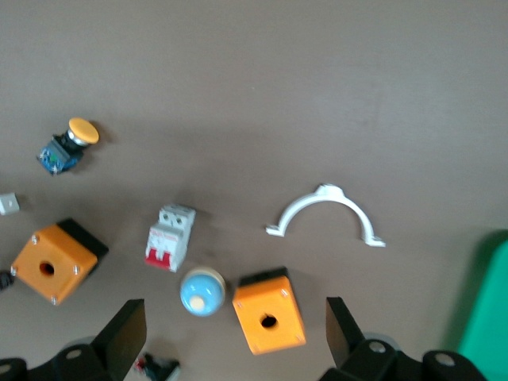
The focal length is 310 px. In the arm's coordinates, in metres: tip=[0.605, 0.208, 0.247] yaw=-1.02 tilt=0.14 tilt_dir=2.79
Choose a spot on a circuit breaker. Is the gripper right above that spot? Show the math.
Circuit breaker: at (170, 234)
Where the gripper would land: (266, 197)
Error right in the picture ≈ -0.113 m
Error up in the picture ≈ -0.033 m
Picture right, in the arm's axes = (cos(yaw), sin(yaw)) = (cos(-1.02), sin(-1.02)) = (0.523, -0.852)
Picture up, in the arm's axes = (-sin(yaw), cos(yaw)) = (0.852, 0.523)
Move = error right × picture right + error up × picture up = -0.113 × (0.523, -0.852) + (-0.033) × (0.852, 0.523) = (-0.087, 0.079) m
Goal = tip + move = (0.605, 0.208) + (-0.087, 0.079) = (0.518, 0.287) m
Length of the move = √((-0.087)² + 0.079²) = 0.118 m
Lined up (within 0.02 m)? 0.118 ≥ 0.02, so no
